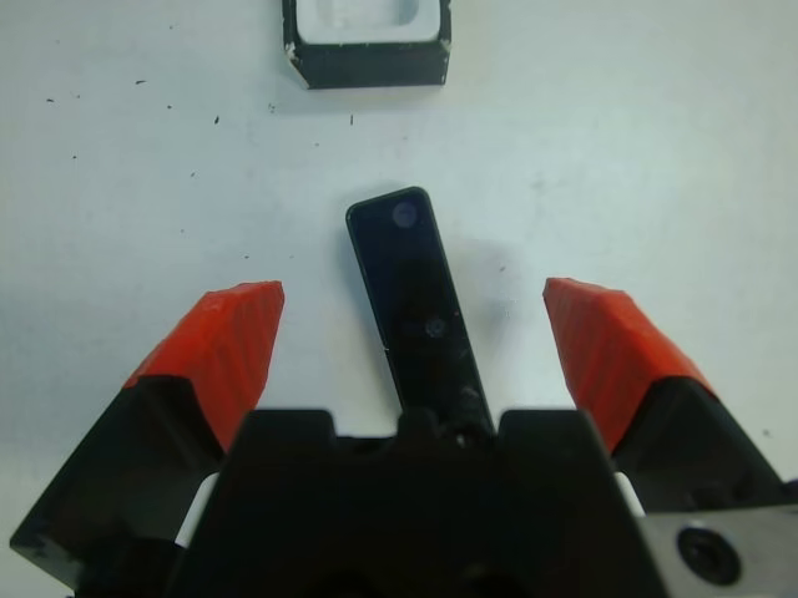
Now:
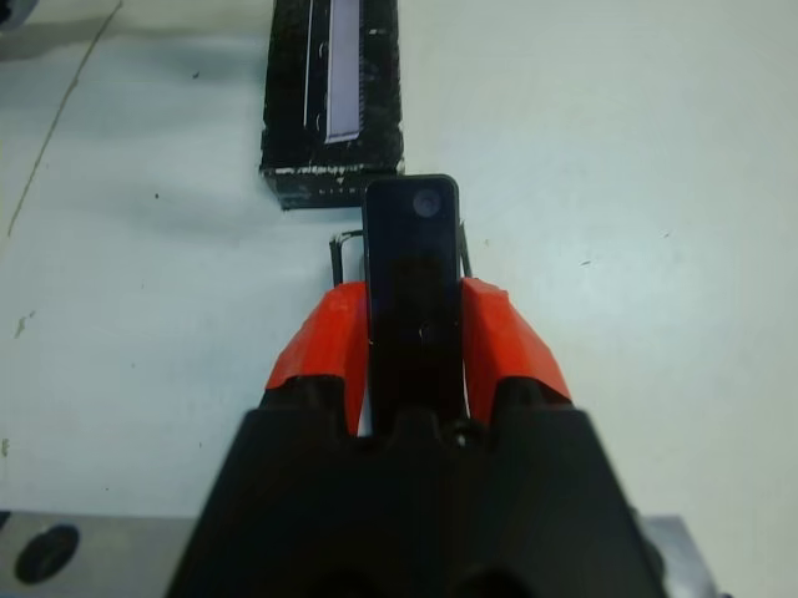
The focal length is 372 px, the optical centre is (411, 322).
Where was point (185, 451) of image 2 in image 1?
[130, 0]
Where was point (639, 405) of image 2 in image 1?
out of view
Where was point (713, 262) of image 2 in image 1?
out of view
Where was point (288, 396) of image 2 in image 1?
on the gripper
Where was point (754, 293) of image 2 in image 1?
out of view
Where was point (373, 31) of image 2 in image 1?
out of view
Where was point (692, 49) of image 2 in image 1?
out of view
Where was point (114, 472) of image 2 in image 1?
[63, 22]
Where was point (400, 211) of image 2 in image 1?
moved
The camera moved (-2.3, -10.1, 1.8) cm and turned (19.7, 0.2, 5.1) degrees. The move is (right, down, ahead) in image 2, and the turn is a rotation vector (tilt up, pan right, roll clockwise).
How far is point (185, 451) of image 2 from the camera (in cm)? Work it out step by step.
Same point in image 1: (130, 0)
Lens distortion: too large to triangulate
Depth ≈ 13.4 cm
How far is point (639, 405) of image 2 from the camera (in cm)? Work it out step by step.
Same point in image 1: out of view, so can't triangulate
Depth ≈ 13.6 cm
